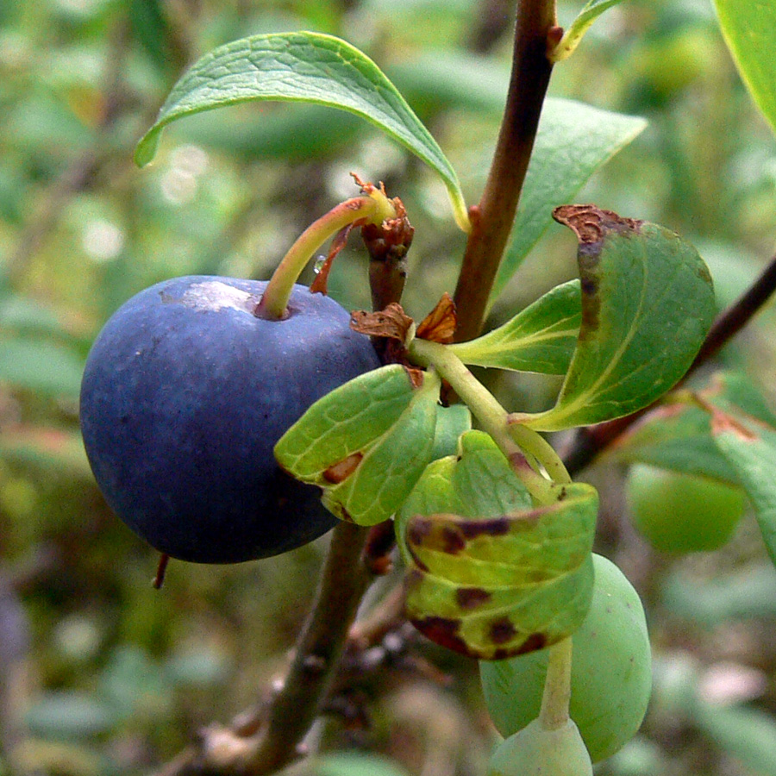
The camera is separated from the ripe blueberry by 5.1 cm.
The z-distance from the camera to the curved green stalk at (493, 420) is 4.9 cm.
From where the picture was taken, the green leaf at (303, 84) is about 5.4 cm away.
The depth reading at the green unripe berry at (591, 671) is 5.3 cm.
